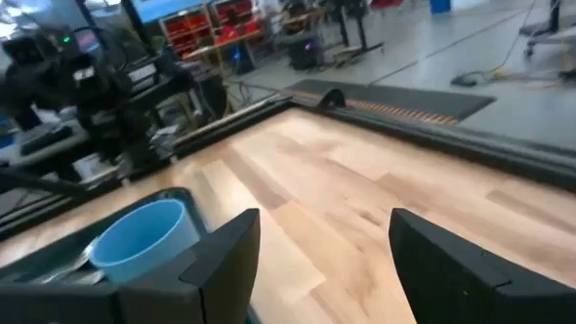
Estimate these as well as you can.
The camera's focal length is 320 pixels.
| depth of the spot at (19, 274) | 0.5 metres |
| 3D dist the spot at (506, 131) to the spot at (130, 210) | 2.6 metres |
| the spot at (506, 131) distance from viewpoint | 2.3 metres |
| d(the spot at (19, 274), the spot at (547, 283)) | 0.6 metres |
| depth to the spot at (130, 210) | 0.5 metres |
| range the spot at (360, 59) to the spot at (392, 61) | 0.8 metres |
